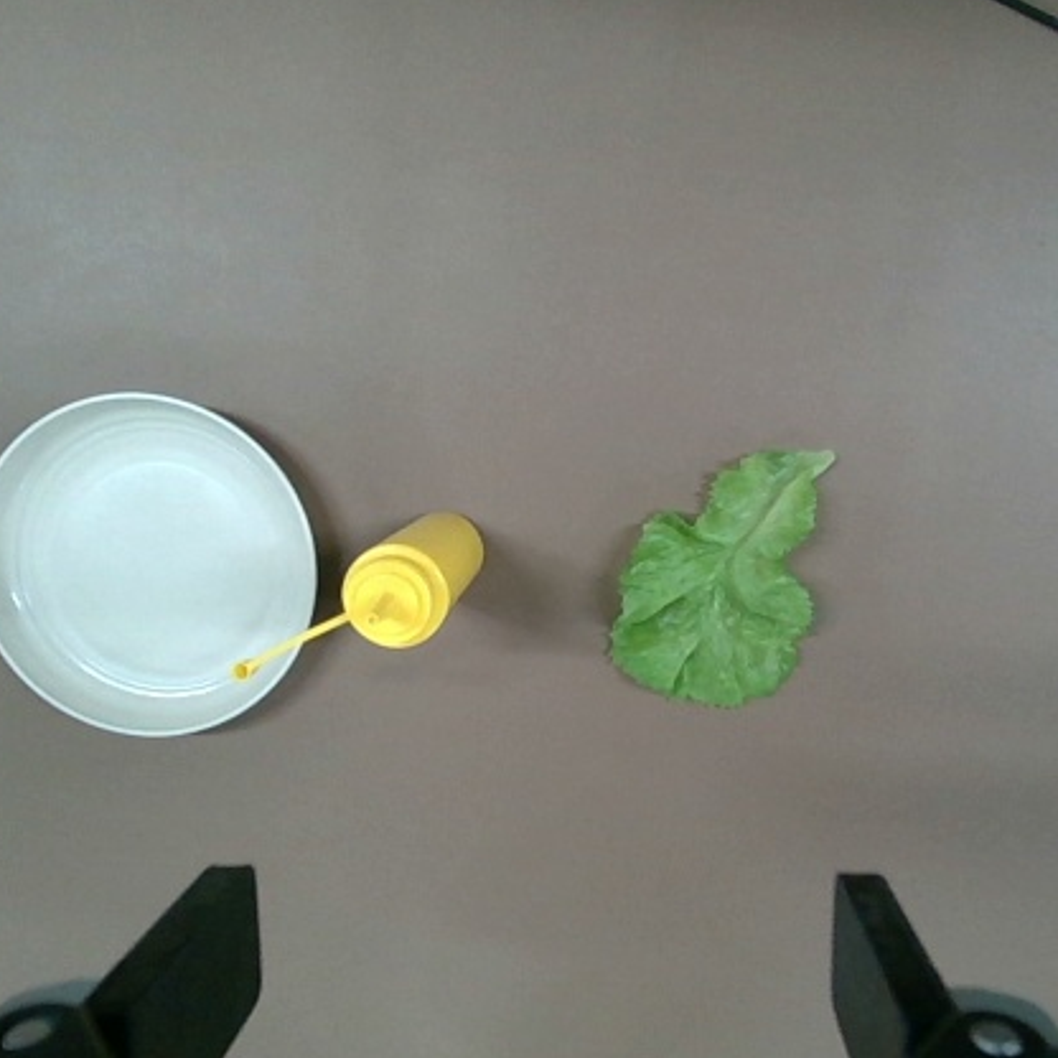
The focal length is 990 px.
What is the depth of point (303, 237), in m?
0.557
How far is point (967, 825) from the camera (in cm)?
60.7
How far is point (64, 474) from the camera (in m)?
0.565
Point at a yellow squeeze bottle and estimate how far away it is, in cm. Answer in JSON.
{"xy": [415, 581], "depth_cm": 43.4}
